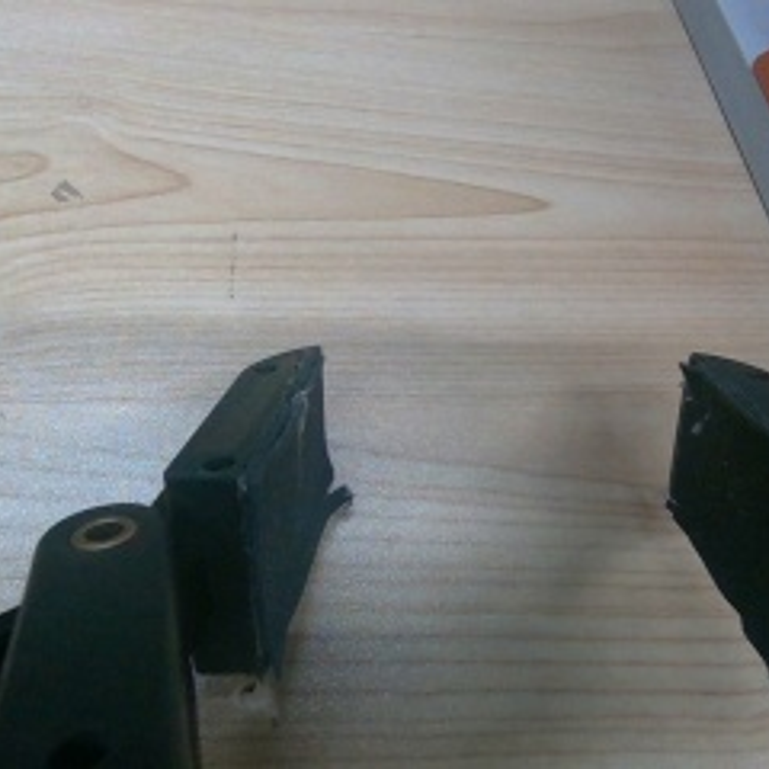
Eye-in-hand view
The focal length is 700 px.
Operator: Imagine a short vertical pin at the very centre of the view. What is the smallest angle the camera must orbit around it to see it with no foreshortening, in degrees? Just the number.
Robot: 59
